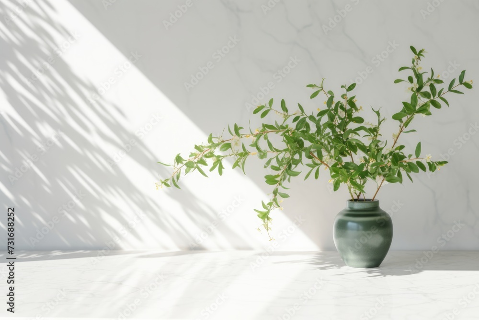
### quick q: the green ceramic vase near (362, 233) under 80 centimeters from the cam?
no

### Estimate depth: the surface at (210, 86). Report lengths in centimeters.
235.9

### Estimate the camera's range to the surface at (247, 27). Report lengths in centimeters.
232.6

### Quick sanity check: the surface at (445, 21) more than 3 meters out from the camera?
no

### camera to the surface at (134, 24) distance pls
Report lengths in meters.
2.370

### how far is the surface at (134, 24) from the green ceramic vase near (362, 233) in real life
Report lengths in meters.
1.054

